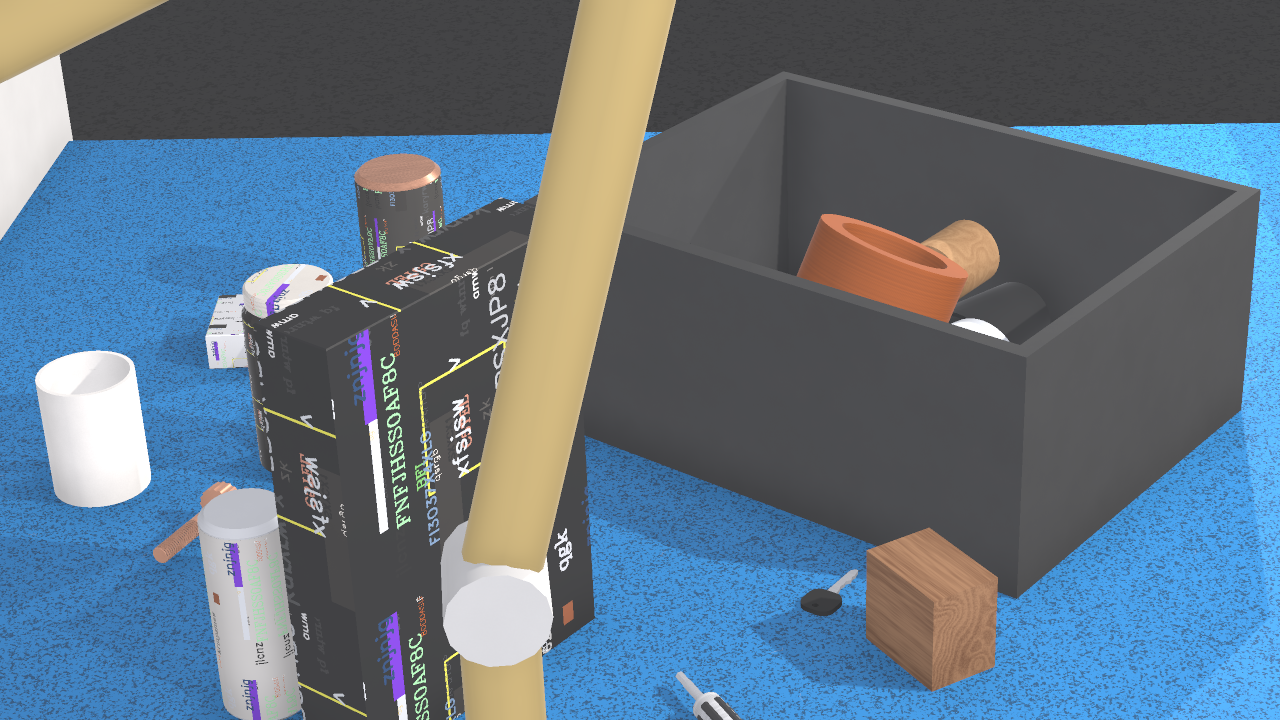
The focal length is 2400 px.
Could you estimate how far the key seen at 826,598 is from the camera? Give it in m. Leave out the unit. 1.50
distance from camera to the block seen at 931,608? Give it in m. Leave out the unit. 1.39
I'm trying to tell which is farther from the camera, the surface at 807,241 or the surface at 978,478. surface at 807,241
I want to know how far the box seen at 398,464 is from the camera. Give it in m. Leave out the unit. 1.30
